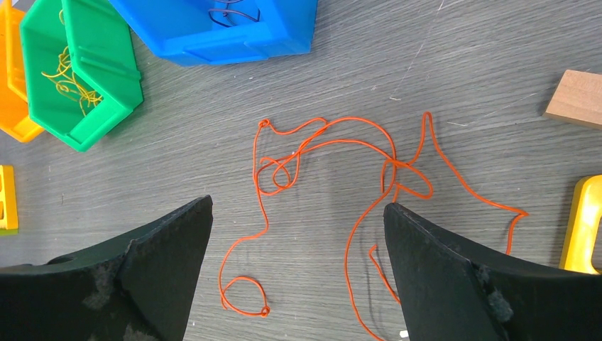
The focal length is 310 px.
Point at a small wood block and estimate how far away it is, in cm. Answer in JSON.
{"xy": [576, 98], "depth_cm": 16.6}
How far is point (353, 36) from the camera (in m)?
0.25
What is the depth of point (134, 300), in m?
0.08
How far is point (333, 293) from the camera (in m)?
0.24
